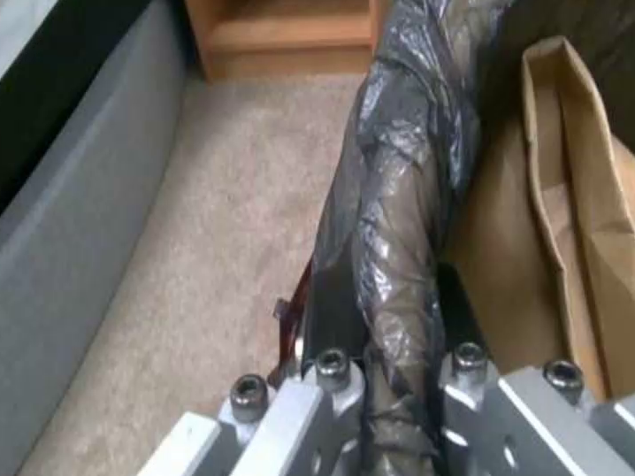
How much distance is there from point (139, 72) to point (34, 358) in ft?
1.22

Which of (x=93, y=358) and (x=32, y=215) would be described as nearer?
(x=32, y=215)

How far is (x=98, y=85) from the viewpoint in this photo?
65.5cm

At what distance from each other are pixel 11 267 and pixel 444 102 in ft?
1.78

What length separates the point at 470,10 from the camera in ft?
0.43

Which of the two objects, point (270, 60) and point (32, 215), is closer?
point (32, 215)

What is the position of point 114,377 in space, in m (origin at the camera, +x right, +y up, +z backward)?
(-0.290, -0.150, -0.628)

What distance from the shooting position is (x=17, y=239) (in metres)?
0.51

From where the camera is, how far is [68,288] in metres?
0.59

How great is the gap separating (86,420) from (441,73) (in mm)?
632

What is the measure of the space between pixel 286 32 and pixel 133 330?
1.864ft

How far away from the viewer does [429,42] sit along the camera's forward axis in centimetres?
13.4

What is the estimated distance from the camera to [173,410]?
586 mm

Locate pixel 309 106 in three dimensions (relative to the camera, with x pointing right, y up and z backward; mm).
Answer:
(-15, 202, -892)

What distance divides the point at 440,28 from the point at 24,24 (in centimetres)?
54.5

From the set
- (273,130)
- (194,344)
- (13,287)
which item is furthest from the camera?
(273,130)

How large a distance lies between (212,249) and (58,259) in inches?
8.76

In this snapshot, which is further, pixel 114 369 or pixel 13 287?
pixel 114 369

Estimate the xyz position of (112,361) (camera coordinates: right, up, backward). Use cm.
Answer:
(-29.9, -13.6, -64.3)

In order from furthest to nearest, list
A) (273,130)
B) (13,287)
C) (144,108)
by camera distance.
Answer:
(273,130)
(144,108)
(13,287)

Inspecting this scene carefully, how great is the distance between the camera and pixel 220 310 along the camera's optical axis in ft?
2.15

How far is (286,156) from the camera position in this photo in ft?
2.69

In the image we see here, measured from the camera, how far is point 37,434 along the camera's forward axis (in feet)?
1.93
